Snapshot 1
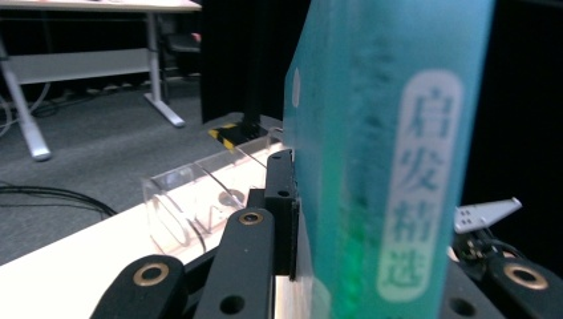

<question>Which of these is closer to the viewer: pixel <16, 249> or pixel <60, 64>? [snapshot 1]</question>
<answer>It looks like pixel <16, 249> is nearer.</answer>
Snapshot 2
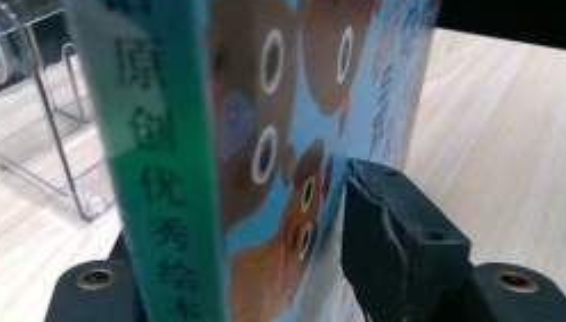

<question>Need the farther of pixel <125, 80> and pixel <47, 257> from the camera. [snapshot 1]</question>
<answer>My answer is pixel <125, 80>.</answer>
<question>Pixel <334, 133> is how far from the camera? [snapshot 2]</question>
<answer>Somewhere near 0.1 m.</answer>
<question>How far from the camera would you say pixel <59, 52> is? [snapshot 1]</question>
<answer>Close to 1.6 m.</answer>
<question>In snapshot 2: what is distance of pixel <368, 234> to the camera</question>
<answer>Pixel <368, 234> sits about 0.1 m away.</answer>
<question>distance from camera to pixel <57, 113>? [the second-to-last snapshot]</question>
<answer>Depth: 1.8 m.</answer>
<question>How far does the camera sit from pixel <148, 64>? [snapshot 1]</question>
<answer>Estimated at 2.0 m.</answer>
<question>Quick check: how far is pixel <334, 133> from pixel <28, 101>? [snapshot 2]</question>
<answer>~0.3 m</answer>
